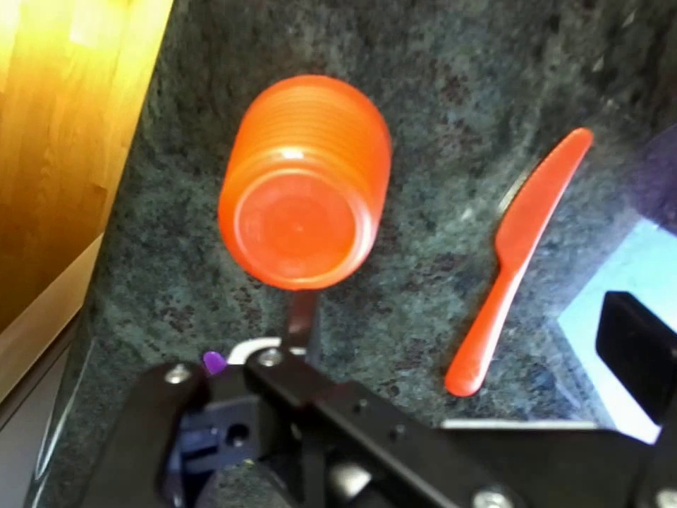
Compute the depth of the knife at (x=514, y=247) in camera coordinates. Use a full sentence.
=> The knife at (x=514, y=247) lies at roughly 276 millimetres from the camera.
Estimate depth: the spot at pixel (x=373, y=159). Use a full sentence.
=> The camera is separated from the spot at pixel (x=373, y=159) by 206 millimetres.
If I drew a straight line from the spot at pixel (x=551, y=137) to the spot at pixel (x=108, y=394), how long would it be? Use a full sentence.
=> The segment joining the spot at pixel (x=551, y=137) and the spot at pixel (x=108, y=394) has a length of 307 millimetres.
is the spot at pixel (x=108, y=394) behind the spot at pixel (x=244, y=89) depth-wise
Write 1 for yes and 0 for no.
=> 1
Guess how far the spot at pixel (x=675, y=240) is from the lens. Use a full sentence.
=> Judging by eye, the spot at pixel (x=675, y=240) is 274 millimetres from the camera.
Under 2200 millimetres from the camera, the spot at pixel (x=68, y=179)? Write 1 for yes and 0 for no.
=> 1
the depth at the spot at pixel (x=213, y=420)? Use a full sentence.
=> The range from the camera to the spot at pixel (x=213, y=420) is 112 millimetres.
